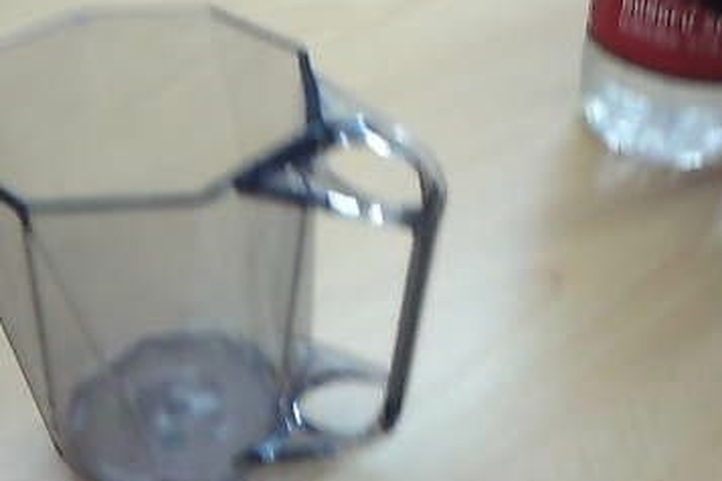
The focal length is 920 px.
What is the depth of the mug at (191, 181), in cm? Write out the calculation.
True size ≈ 11.9 cm
Opposite edges: (121, 9), (302, 455)
Size in pixels = sqrt((302 - 121)^2 + (455 - 9)^2) = 481 px
Depth = focal length * true size / size in pixels = 920 * 11.9 / 481 = 22.8 cm
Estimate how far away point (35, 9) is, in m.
0.447
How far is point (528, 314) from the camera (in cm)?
28.8
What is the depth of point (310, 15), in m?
0.446
